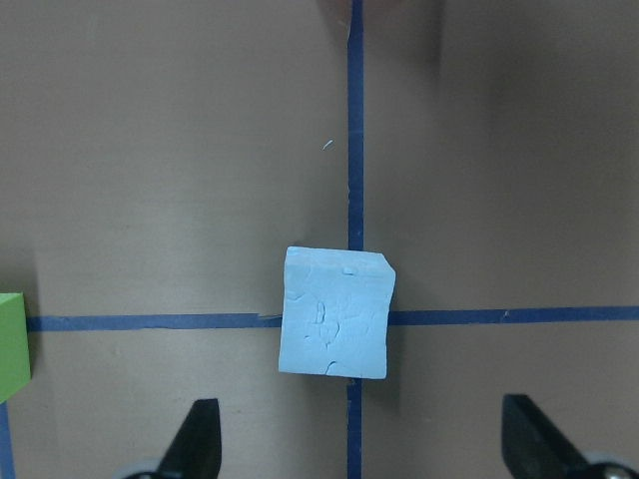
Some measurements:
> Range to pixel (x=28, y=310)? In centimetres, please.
About 30.0 centimetres
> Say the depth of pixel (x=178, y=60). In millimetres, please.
About 279 millimetres
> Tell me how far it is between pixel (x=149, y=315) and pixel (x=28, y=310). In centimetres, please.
About 7.8 centimetres
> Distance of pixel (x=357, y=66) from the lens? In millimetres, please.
About 283 millimetres
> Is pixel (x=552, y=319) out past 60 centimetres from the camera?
No
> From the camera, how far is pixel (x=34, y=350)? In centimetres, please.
About 30.5 centimetres
